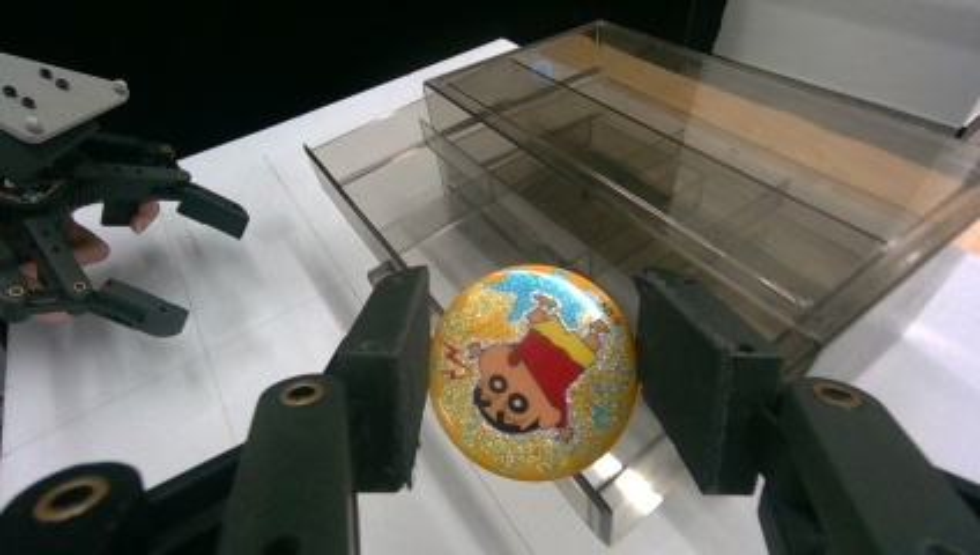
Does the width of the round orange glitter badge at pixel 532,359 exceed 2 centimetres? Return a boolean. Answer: true
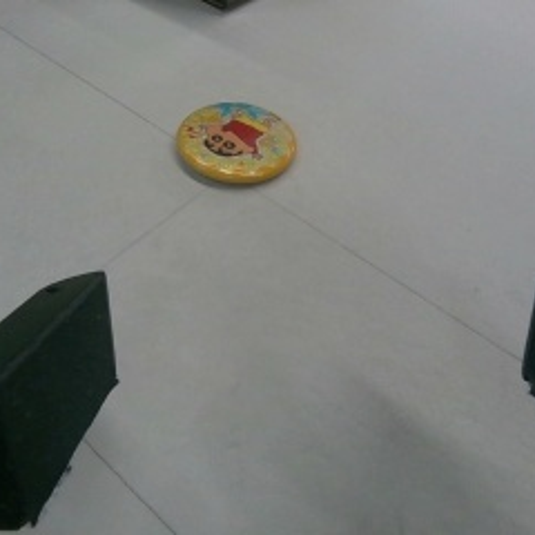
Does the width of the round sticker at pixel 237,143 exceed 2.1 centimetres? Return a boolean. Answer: true
